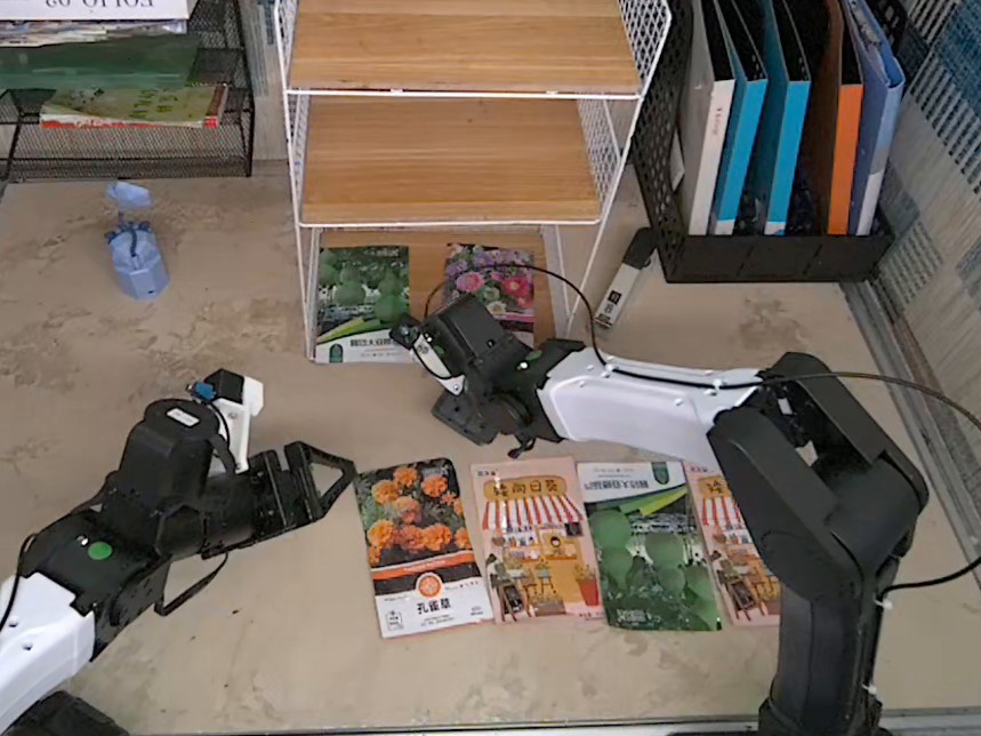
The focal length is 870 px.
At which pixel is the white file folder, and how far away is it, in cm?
(712, 89), 88.4 cm
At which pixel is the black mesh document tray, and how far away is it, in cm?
(16, 150), 114.3 cm
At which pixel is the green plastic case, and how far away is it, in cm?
(161, 65), 101.6 cm
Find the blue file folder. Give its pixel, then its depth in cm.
(879, 79), 88.1 cm
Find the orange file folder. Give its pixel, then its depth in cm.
(844, 173), 98.8 cm
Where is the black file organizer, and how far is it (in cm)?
(764, 108), 90.3 cm
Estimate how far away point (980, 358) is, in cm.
94.9
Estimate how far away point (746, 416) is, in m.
0.526
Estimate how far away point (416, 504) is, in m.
0.915
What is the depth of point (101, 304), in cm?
108.5
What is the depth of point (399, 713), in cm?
79.6
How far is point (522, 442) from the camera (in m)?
0.783
